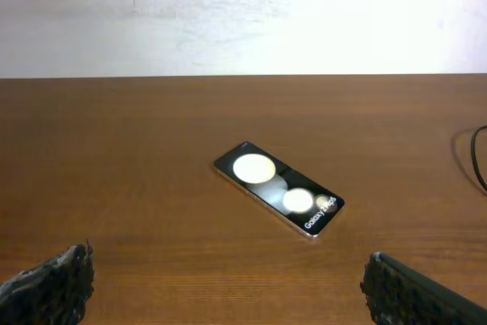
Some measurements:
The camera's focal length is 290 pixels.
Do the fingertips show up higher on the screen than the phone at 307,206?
no
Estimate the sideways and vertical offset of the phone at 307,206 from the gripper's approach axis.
86 mm right, then 126 mm down
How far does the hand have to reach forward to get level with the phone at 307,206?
about 218 mm
